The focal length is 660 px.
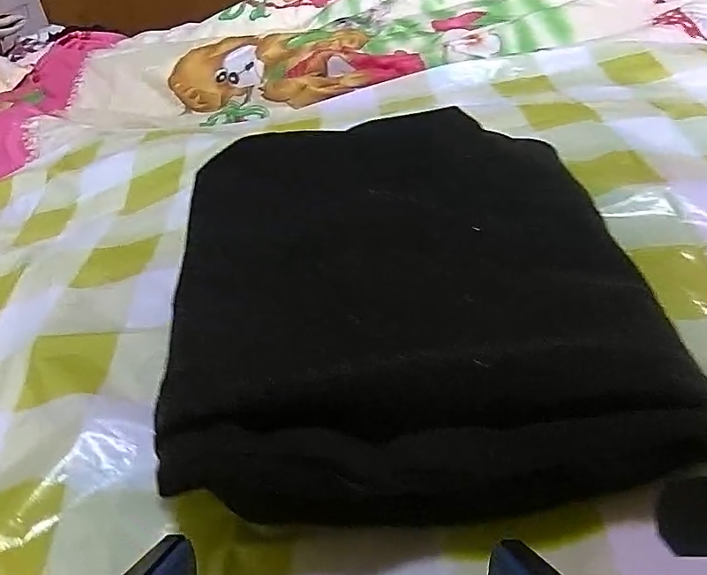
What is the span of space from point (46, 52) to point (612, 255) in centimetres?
131.0

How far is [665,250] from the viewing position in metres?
0.33

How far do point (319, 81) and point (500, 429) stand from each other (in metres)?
0.57

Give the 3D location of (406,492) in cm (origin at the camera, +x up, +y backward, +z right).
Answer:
(-6.5, -20.4, 1.7)

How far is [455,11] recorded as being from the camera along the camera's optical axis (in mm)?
907

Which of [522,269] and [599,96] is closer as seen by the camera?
[522,269]

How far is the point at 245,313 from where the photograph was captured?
0.849ft

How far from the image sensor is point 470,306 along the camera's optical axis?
251 millimetres

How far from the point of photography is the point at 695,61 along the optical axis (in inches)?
22.44

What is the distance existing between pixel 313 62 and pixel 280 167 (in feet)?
1.51

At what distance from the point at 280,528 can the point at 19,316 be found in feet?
0.89

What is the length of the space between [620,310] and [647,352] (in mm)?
33

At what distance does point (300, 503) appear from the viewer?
0.22 meters

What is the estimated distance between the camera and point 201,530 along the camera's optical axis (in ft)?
0.80

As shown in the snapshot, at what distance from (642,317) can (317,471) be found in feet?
0.47

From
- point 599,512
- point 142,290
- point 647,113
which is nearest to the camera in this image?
point 599,512

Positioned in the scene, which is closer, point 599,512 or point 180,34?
point 599,512

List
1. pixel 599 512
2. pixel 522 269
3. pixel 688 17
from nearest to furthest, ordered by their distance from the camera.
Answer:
pixel 599 512, pixel 522 269, pixel 688 17

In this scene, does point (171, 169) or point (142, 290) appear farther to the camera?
point (171, 169)

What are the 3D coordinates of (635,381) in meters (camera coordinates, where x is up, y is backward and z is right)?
(-0.029, -0.209, 0.096)

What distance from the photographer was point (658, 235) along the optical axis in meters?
0.34

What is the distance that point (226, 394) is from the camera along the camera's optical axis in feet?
0.72

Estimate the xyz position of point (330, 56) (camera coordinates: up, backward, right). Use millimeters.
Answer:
(275, -747, -26)
